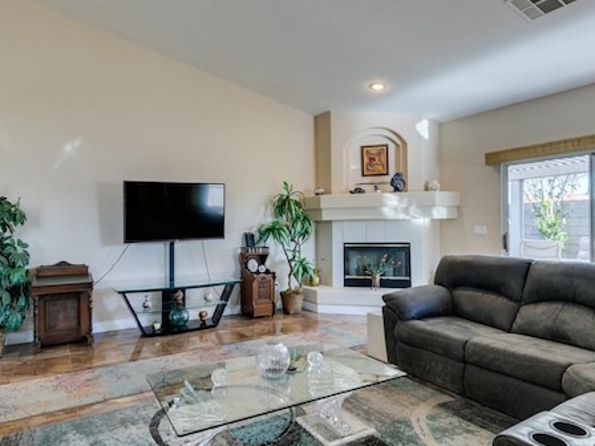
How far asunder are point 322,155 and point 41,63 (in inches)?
146

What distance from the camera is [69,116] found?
4.28 m

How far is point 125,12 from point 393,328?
13.6 feet

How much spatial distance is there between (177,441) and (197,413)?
509 millimetres

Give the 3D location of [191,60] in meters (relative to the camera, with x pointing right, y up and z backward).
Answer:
(-1.33, 2.04, -4.91)

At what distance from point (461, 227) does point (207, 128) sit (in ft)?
12.6

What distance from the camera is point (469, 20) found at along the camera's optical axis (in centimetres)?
357

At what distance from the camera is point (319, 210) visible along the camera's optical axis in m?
5.72

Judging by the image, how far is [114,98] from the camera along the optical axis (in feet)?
14.9

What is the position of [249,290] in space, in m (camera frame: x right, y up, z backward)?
(-0.64, -0.87, -5.17)

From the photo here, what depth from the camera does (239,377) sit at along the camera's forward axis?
2.41 metres

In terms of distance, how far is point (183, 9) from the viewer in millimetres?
3960

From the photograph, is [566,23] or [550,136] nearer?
[566,23]

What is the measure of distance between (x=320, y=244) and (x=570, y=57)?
11.7 feet

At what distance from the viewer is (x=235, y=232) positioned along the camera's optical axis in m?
5.38

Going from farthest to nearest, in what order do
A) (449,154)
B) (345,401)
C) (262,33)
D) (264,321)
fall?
1. (449,154)
2. (264,321)
3. (262,33)
4. (345,401)

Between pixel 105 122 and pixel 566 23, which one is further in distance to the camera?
pixel 105 122

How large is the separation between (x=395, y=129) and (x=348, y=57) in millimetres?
1795

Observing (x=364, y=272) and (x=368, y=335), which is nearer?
(x=368, y=335)

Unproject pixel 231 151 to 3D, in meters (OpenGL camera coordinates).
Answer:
(-0.90, 0.96, -5.36)

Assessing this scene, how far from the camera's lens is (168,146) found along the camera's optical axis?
488 centimetres

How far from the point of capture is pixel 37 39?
13.5ft

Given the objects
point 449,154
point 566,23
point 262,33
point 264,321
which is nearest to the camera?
point 566,23
